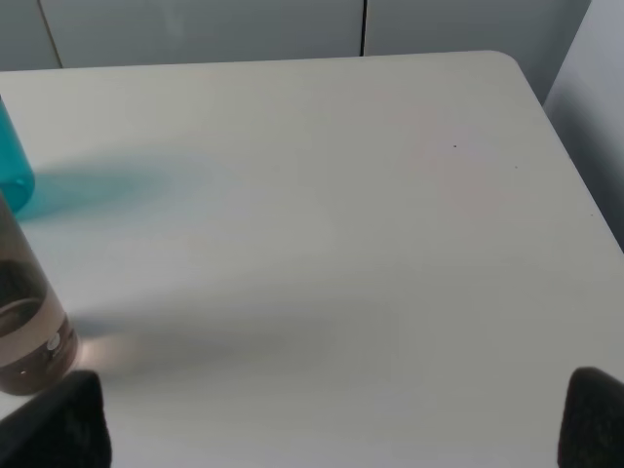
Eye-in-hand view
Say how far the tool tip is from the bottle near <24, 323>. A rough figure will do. About 11 in.
